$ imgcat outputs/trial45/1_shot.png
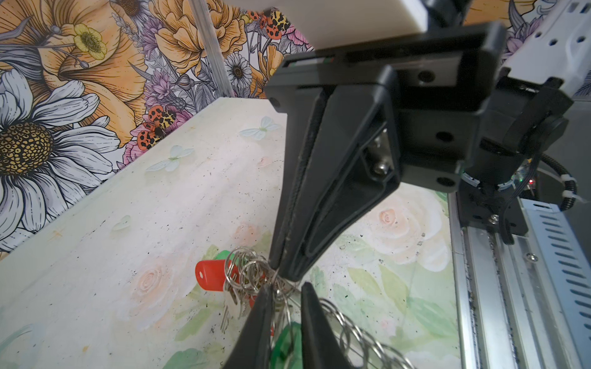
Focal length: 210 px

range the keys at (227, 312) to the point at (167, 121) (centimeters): 61
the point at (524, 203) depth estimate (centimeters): 32
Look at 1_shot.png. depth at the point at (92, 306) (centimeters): 29
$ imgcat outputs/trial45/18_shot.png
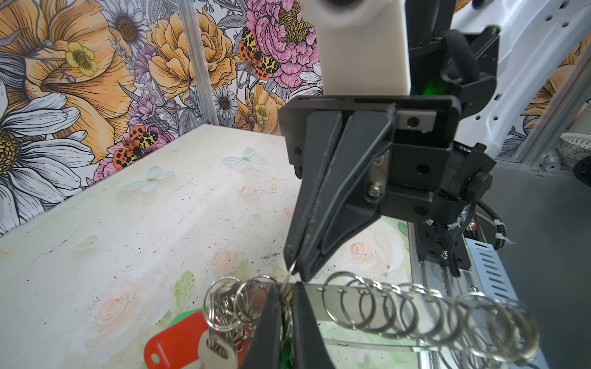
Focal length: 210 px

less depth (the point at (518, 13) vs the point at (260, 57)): point at (518, 13)
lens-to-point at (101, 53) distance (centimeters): 49
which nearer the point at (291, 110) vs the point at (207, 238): point at (291, 110)
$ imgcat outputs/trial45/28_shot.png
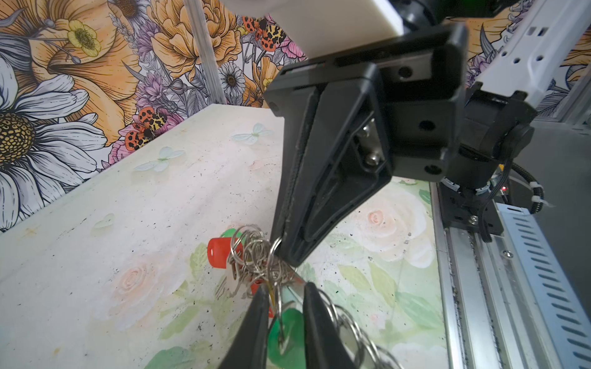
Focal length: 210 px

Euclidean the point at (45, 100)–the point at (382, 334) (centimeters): 71
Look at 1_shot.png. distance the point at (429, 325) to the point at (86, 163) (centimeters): 72
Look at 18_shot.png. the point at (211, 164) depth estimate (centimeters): 58
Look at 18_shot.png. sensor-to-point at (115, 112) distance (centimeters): 54
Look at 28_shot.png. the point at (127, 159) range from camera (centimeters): 53
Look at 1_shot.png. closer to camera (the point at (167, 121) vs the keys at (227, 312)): keys at (227, 312)
